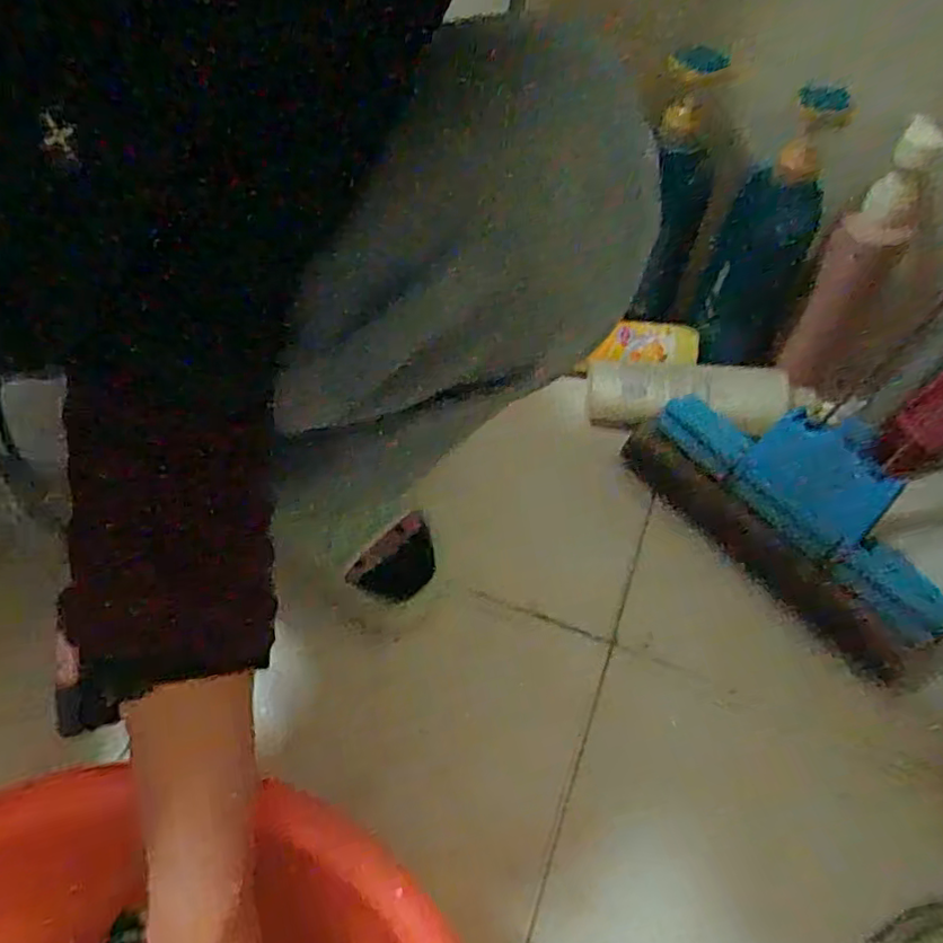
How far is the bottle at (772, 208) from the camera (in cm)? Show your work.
Edges: (818, 84), (722, 364)
Physical span: about 27.8 cm
Apparent span = sqrt((818 - 722)^2 + (364 - 84)^2) = 296 px
Focal length: about 680 px
Depth = focal length * physical span / apparent span = 680 * 27.8 / 296 = 63.9 cm
